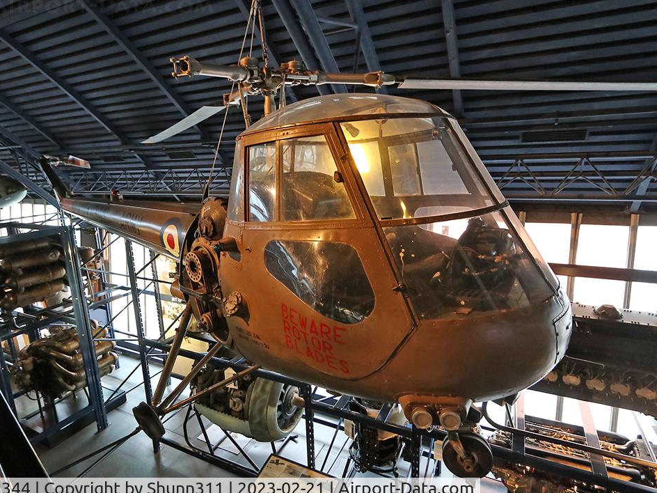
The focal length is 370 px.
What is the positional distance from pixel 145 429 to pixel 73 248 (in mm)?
5246

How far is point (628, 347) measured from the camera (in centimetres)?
362

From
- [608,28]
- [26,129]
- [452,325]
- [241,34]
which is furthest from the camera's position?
[26,129]

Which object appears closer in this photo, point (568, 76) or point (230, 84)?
point (568, 76)

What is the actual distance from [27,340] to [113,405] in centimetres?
727

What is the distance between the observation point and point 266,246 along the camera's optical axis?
7.56 ft

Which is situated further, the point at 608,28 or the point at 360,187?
the point at 608,28

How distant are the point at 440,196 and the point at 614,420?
10508 mm

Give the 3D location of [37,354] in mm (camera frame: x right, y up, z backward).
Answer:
(-5542, -2043, -6971)

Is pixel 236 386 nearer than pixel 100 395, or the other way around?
pixel 236 386

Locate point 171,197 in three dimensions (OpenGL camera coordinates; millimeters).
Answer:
(-6346, 1989, -14770)

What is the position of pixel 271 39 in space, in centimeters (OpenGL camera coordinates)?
(-109, 397, -697)

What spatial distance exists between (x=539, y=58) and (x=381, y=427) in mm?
6161

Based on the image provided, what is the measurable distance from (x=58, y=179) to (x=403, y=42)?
7.39 m

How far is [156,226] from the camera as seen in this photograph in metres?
4.58

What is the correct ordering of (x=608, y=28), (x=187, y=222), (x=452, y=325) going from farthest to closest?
(x=608, y=28), (x=187, y=222), (x=452, y=325)

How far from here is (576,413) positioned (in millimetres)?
10439

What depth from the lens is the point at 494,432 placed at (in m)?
5.45

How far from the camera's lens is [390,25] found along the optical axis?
629 centimetres

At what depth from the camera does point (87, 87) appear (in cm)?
955

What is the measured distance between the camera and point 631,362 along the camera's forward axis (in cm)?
362

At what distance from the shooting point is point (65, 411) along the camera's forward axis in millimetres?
7702

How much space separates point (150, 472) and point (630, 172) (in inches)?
414
